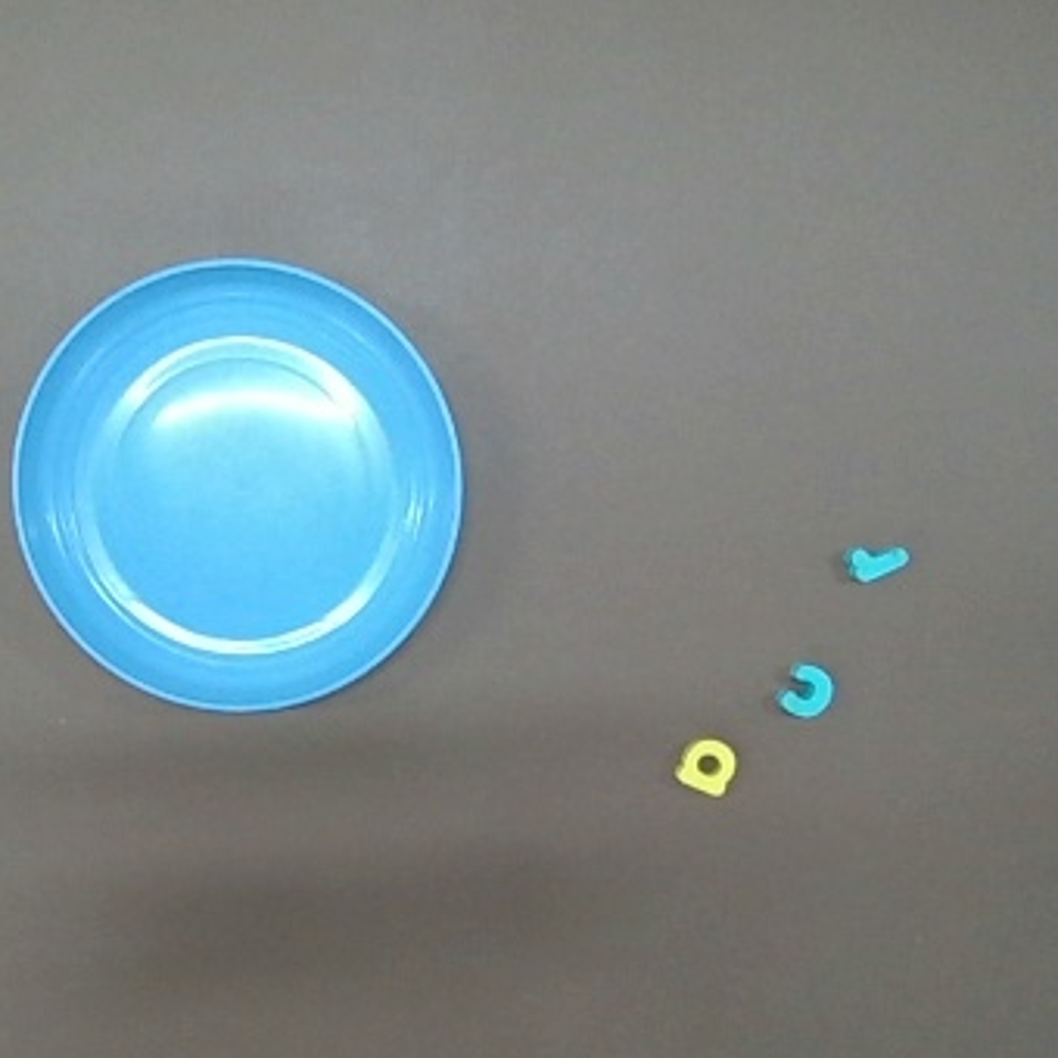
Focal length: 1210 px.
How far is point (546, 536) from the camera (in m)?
0.56
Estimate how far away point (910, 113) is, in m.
0.53
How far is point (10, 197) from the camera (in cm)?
53.3
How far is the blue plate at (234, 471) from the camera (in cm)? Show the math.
Physical span ≈ 19.8 cm
Edge pixels: (136, 284), (338, 687)
Apparent span = √((338 - 136)² + (687 - 284)²) = 451 px
Distance = focal length · physical span / apparent span = 1210 · 19.8 / 451 = 53.1 cm
